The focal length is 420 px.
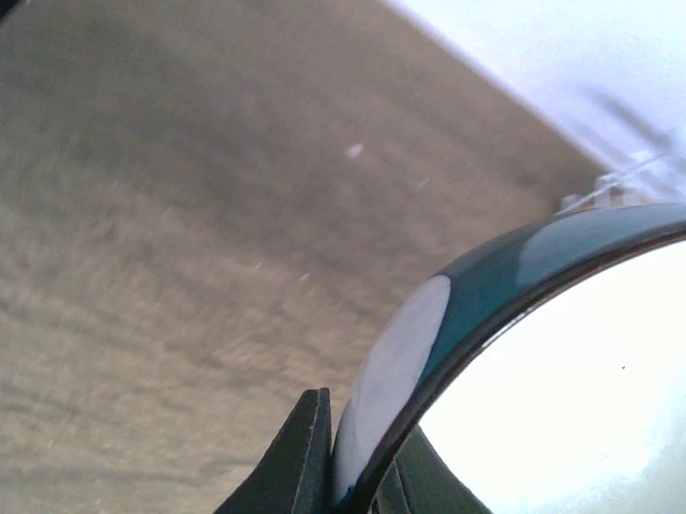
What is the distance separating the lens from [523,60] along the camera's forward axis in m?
0.39

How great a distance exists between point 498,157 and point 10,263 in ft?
1.21

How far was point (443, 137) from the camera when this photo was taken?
1.180 feet

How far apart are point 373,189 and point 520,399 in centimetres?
22.2

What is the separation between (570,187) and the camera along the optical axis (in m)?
0.43

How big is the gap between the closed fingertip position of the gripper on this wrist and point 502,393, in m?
0.04

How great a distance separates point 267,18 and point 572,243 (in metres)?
0.31

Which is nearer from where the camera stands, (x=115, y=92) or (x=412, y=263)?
(x=115, y=92)

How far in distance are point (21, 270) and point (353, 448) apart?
0.21 meters

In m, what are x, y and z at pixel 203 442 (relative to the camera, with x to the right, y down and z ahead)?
(-0.076, 0.096, 0.220)

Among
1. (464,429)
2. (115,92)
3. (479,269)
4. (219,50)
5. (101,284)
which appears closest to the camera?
(479,269)

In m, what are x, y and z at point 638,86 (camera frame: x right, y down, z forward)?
(0.262, -0.157, 0.374)

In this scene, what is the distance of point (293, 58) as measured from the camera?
0.31 metres

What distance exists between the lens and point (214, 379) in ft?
0.76

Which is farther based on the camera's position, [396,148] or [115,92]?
[396,148]

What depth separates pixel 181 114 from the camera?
0.26m

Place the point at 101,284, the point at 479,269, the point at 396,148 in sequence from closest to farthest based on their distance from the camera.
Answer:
the point at 479,269 < the point at 101,284 < the point at 396,148

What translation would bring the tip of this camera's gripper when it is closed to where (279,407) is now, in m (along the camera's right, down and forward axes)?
(-0.040, 0.050, 0.147)

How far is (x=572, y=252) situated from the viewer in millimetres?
70

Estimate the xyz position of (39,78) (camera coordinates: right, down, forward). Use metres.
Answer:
(-0.169, -0.100, 0.228)

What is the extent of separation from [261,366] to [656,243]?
0.21 metres

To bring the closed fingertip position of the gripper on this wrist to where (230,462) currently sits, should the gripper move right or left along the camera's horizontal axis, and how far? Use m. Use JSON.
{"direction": "left", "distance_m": 0.063}

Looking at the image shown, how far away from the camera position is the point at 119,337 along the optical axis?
215 mm

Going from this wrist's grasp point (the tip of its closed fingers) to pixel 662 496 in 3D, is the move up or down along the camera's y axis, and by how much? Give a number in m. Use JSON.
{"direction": "down", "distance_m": 0.031}

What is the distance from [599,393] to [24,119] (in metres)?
0.28

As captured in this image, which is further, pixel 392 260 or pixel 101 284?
pixel 392 260

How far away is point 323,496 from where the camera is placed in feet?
0.25
